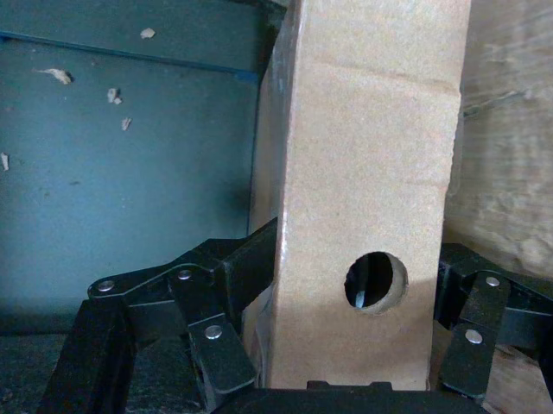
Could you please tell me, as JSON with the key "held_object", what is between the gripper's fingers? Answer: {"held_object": "brown cardboard box"}
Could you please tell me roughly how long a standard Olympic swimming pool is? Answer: A standard Olympic swimming pool is 50 metres long.
How far back from the lens is the surface at (30, 198) (millimeters)? A rough figure will do. Answer: 241 mm.
When you look at this photo, can you tell me which of the two, the surface at (63, 210) or the surface at (427, 94), is positioned farther away from the camera that took it? Answer: The surface at (63, 210).
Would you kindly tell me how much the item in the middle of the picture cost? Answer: Sorry, the photo can't show that.
For the surface at (149, 107) and the box located at (363, 172), whose distance to the camera is larger? Answer: The surface at (149, 107).
Please estimate how far the surface at (30, 198) lies from the surface at (427, 94). (in millimeters) A rough figure will do. Answer: 235 mm.
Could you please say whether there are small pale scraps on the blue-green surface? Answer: Yes, a few small pale scraps are lying on the blue-green surface.
